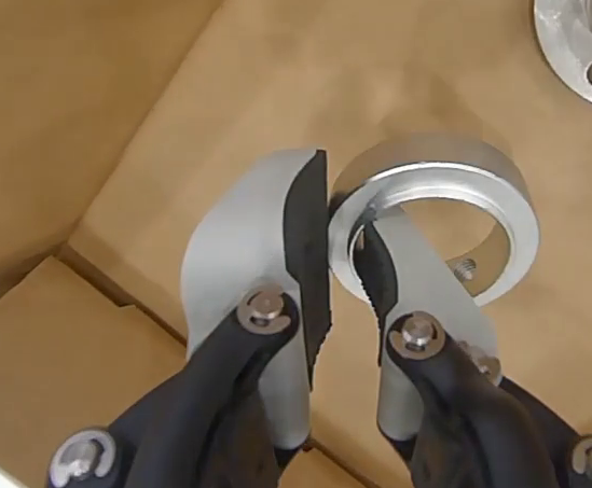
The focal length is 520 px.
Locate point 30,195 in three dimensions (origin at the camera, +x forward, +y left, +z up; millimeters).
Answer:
(170, 85, 16)

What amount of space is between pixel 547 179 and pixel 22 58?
0.140 metres

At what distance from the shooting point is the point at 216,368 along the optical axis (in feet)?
0.268

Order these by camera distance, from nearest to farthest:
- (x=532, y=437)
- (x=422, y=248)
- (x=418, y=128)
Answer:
(x=532, y=437) < (x=422, y=248) < (x=418, y=128)

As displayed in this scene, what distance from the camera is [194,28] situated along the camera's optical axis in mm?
150

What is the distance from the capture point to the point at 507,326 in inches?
6.65

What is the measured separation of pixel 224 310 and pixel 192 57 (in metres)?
0.097

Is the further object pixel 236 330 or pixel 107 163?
pixel 107 163

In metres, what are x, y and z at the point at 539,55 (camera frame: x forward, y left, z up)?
(0.127, -0.064, 0.049)

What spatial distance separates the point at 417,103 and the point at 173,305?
0.125 meters

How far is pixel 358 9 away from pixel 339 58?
15 millimetres

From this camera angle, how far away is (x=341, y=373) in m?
0.199

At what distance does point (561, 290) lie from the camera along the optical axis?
15.7cm

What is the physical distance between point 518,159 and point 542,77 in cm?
2.4

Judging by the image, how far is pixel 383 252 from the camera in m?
0.112

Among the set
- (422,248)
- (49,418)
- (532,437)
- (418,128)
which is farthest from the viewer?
(49,418)

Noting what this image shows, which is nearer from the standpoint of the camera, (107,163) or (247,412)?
(247,412)

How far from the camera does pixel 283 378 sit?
0.287 feet

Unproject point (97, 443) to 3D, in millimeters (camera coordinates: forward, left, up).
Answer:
(77, 28, -28)

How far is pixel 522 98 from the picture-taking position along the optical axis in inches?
5.25

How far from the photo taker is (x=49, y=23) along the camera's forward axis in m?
0.116

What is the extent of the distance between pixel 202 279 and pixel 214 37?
8.9 centimetres

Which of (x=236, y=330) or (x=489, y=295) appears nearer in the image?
(x=236, y=330)
